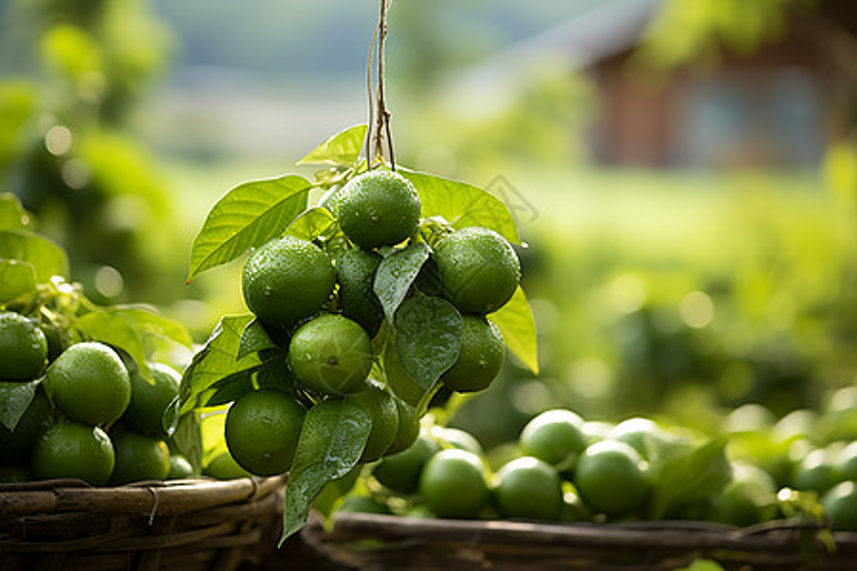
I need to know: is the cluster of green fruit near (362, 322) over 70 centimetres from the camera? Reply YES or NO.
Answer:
YES
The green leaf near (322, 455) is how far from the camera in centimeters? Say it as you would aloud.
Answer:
Eighty centimetres
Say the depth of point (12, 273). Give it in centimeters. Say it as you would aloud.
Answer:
Ninety-three centimetres
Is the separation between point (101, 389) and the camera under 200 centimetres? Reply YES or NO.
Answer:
YES
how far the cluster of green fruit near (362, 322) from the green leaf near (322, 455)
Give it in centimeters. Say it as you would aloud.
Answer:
Eight centimetres
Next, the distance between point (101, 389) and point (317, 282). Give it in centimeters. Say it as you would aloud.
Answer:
Sixteen centimetres
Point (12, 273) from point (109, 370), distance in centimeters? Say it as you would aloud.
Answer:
Eleven centimetres
